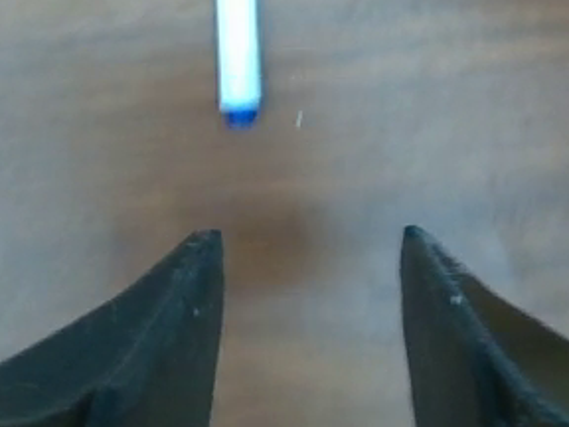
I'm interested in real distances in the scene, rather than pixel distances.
- the spot at pixel (125, 386) → the spot at pixel (558, 378) length: 4.3 centimeters.
- the spot at pixel (159, 56) → the spot at pixel (269, 95) length: 3.0 centimeters.
- the spot at pixel (210, 273) → the spot at pixel (463, 85) length: 10.6 centimeters.
- depth of the spot at pixel (558, 378): 7.8 centimeters.
